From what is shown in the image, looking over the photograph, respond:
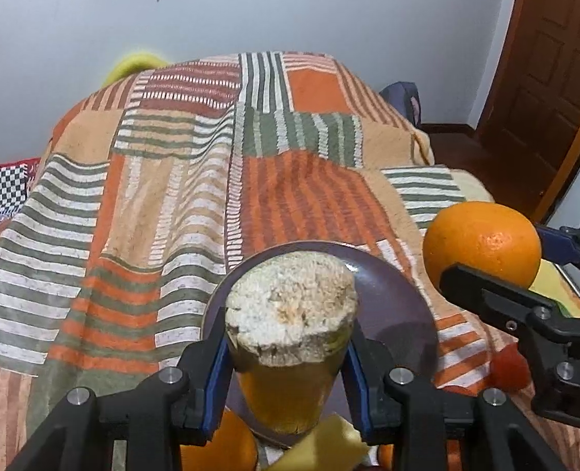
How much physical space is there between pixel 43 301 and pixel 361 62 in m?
1.640

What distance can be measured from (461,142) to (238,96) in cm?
198.5

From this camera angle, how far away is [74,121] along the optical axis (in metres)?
0.402

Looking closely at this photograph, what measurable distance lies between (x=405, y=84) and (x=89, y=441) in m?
1.666

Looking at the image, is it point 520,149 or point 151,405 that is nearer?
point 151,405

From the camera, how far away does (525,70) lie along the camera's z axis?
4.598 feet

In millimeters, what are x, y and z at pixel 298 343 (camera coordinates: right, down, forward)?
(2, 26, 74)

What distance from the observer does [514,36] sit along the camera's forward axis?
136.4 centimetres

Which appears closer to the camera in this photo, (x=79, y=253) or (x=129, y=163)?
(x=79, y=253)

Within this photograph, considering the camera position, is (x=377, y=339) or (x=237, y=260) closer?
(x=377, y=339)

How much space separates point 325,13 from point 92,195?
1.335 meters

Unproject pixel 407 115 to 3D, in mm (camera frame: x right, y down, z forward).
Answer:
(581, -592, 1417)

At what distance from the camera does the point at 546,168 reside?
145.1cm

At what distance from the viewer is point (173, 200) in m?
0.376

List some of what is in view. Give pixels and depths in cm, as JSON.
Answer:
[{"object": "purple plate", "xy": [396, 299], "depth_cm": 28.0}]

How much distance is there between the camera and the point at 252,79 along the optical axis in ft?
1.863

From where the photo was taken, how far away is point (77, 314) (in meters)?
0.224

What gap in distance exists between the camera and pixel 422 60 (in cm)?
152.3
